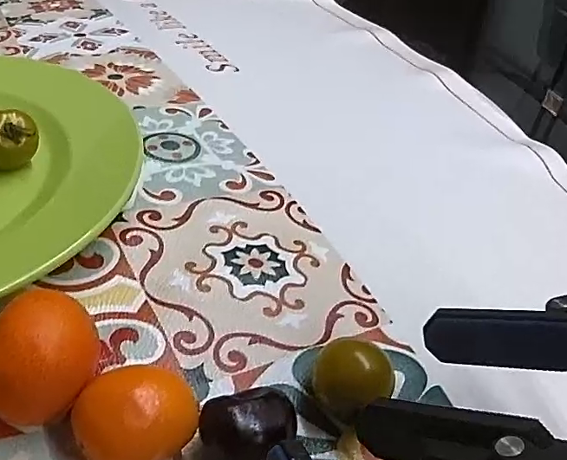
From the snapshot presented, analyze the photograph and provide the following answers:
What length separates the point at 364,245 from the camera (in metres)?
0.250

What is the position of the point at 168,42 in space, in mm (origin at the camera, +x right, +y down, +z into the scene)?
(-81, -148, 393)

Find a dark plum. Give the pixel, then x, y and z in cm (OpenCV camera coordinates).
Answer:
(247,430), at (-0.8, 5.4, 13.7)

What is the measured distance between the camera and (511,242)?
0.297 m

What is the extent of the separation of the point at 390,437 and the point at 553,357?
61 millimetres

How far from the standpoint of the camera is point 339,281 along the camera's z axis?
0.741ft

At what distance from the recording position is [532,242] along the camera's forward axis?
306 mm

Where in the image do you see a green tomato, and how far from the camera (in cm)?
[353,375], 16.1 cm

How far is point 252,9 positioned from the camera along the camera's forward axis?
0.514m

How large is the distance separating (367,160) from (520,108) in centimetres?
122.5

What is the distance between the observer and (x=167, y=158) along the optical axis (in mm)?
263

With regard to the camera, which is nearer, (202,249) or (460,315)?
(460,315)

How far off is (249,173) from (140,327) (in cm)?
11.6

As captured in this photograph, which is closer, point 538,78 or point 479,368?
point 479,368

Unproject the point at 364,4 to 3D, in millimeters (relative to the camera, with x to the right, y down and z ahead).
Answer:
(393, -946, 2116)

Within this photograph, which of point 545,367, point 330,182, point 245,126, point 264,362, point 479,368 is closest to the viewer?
point 545,367

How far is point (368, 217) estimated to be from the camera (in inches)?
10.60

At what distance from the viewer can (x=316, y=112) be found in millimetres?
350

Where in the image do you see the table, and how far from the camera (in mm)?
(390, 139), 347 mm

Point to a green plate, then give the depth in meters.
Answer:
(43, 235), 0.178 meters

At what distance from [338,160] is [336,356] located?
0.528 ft
